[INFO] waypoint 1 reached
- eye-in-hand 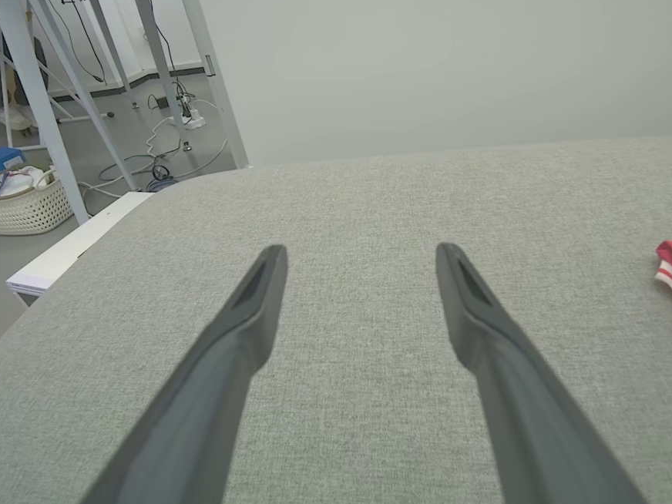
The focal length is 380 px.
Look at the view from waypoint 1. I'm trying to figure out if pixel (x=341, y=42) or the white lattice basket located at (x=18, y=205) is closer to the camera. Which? pixel (x=341, y=42)
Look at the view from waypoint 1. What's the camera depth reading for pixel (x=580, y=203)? 29.8 centimetres
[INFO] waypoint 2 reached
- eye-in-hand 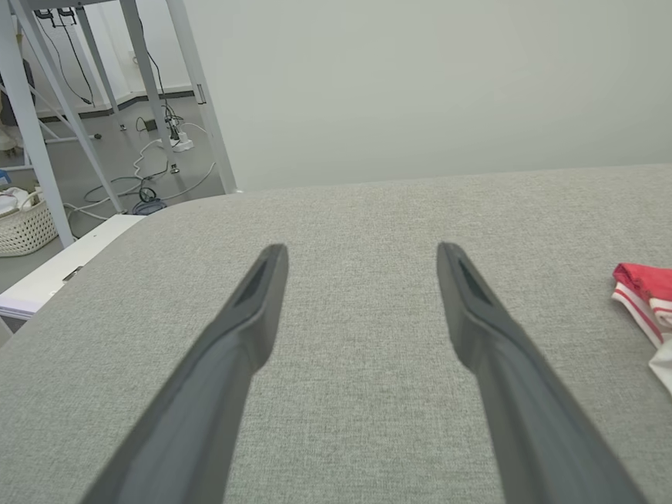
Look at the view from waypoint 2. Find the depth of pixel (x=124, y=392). 26.1 centimetres
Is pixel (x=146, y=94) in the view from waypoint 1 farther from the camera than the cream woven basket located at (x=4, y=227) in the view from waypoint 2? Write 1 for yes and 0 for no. 1
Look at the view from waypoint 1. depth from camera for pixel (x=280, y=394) 21.9 centimetres
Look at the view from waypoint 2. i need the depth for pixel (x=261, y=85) 66.0 centimetres
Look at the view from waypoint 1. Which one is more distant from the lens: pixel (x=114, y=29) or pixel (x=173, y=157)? pixel (x=114, y=29)
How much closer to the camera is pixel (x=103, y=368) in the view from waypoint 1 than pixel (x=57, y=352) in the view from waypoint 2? 4.7 centimetres
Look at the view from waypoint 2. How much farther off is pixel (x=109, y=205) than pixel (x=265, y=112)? 78.2 centimetres
